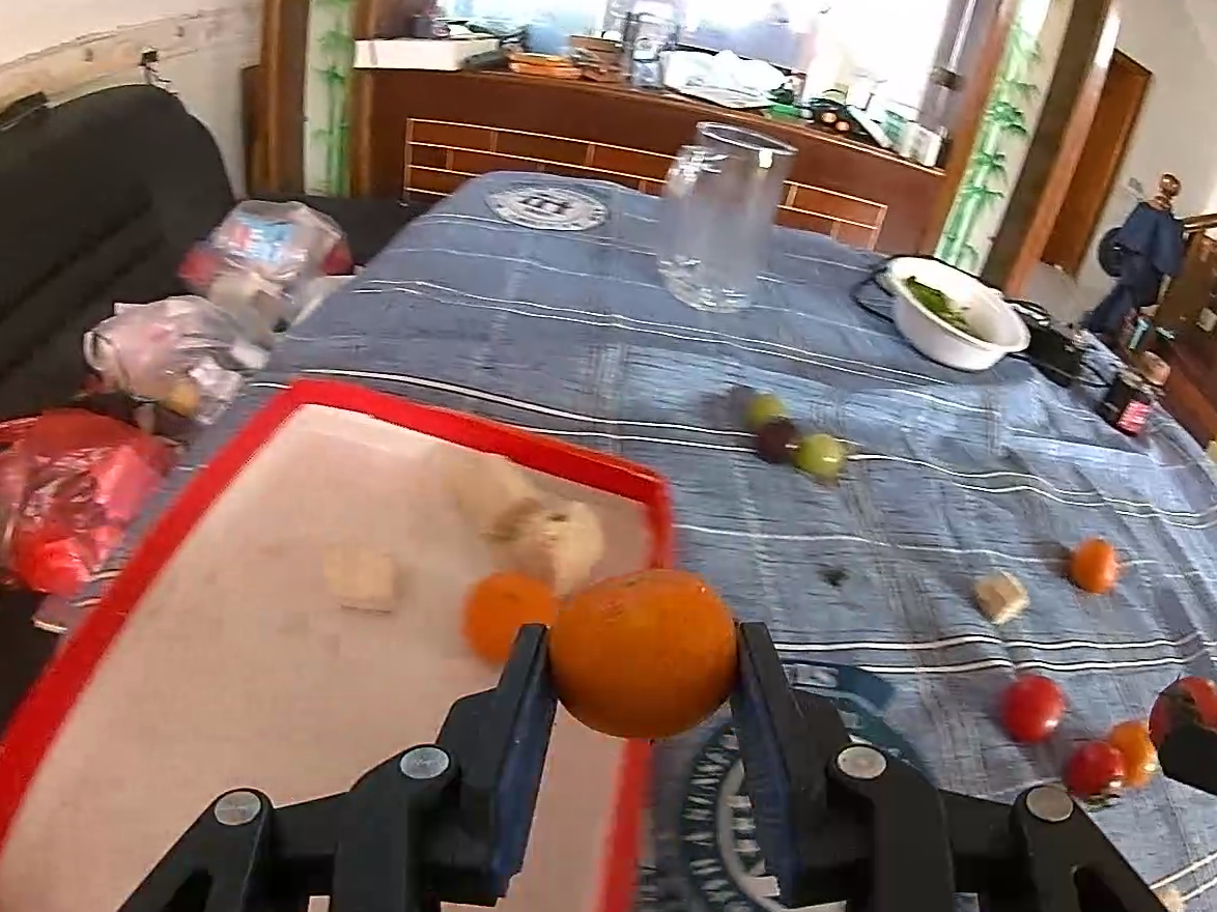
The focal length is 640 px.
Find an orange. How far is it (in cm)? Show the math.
Location: (641, 646)
Endpoints: (627, 575), (662, 737)
Apparent span = √((662 − 627)² + (737 − 575)²) = 166 px
True span ≈ 2.9 cm
Depth = focal length × true span / apparent span = 640 × 2.9 / 166 = 11.2 cm
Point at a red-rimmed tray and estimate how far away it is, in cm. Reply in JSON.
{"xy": [215, 668], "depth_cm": 19.3}
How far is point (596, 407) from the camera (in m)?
0.380
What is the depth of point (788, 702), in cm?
9.3
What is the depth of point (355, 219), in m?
1.056
